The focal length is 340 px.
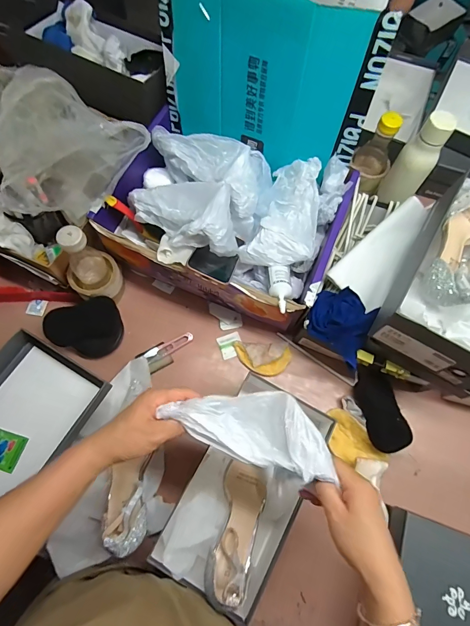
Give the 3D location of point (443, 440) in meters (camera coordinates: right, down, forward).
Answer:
(0.369, 0.226, 0.605)

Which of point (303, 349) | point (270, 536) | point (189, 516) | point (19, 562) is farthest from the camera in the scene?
point (303, 349)

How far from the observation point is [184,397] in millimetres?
402

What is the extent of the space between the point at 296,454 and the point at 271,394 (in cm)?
6.9

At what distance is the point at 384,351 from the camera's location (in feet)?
1.862

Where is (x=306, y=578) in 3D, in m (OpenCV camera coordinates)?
(0.110, 0.411, 0.528)

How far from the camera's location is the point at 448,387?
1.682 feet

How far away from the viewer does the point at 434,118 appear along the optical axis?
1.845 ft

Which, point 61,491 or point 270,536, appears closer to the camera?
point 61,491

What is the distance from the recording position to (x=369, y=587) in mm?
325

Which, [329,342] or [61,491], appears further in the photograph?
[329,342]

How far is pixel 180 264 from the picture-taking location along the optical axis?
552 millimetres

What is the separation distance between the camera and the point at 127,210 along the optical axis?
24.21 inches

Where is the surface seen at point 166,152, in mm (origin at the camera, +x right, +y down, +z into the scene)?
(-124, -292, 620)

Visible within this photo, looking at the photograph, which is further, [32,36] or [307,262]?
[32,36]

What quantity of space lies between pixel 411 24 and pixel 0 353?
2273mm

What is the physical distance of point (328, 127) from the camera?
1.875ft

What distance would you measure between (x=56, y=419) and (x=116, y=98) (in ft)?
2.128

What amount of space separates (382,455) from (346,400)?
0.106 meters

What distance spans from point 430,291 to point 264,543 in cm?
46.4

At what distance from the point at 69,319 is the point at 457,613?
2.351 feet

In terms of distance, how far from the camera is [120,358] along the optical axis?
0.652 metres

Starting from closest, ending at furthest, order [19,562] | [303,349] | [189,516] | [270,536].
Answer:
1. [19,562]
2. [189,516]
3. [270,536]
4. [303,349]
